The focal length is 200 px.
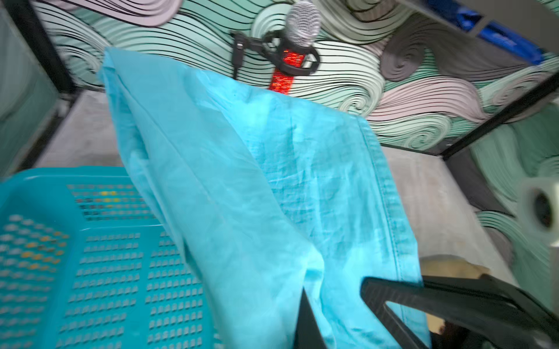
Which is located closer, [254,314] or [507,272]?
[254,314]

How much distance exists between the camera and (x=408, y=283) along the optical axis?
0.449 ft

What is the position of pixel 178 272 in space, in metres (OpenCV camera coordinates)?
(-0.157, 0.144, 0.315)

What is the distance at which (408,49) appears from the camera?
1.564 ft

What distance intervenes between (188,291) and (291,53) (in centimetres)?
37.5

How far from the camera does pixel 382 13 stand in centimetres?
41.2

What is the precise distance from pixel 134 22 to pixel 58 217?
1.146ft

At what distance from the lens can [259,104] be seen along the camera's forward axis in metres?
0.21

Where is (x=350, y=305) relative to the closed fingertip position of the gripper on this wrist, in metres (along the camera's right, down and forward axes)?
(0.056, 0.041, 0.053)

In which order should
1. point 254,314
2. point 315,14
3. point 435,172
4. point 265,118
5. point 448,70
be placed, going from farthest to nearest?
1. point 435,172
2. point 448,70
3. point 315,14
4. point 265,118
5. point 254,314

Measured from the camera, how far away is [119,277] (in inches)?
11.46

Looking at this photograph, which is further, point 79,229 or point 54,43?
point 54,43

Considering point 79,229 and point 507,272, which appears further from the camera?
point 507,272

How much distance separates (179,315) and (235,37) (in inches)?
15.26

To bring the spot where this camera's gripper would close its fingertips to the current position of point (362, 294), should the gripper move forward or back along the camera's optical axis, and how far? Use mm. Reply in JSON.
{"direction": "forward", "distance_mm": 53}

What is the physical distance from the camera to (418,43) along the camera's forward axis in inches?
18.40

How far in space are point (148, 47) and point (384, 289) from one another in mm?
548

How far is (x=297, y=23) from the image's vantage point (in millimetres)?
267

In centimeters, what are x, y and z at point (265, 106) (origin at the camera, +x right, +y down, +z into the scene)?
(-1.2, -7.1, 21.1)

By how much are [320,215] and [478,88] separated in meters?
0.74

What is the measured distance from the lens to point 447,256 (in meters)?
0.51

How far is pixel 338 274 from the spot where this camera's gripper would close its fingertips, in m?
0.08

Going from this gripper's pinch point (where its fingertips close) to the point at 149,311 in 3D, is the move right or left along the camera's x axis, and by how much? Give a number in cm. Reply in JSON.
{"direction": "left", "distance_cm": 18.2}

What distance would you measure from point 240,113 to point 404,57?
20.07 inches

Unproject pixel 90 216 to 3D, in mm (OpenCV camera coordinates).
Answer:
(-287, 57, 301)

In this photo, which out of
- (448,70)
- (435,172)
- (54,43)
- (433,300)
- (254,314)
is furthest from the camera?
(435,172)

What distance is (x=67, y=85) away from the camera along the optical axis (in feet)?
1.41
